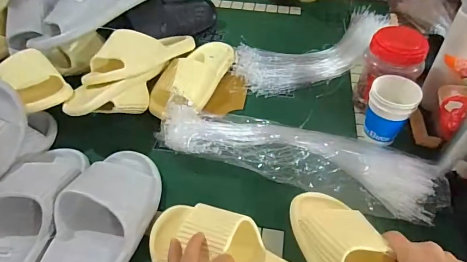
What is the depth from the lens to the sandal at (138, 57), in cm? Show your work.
Edge pixels: (90, 62), (193, 39)
Actual size parallel to the image plane ≈ 19.8 cm
Size in pixels = √((193 − 90)² + (62 − 39)²) = 106 px
Focal length ≈ 350 px
Distance from the camera = focal length × actual size / size in pixels = 350 × 19.8 / 106 = 65.4 cm
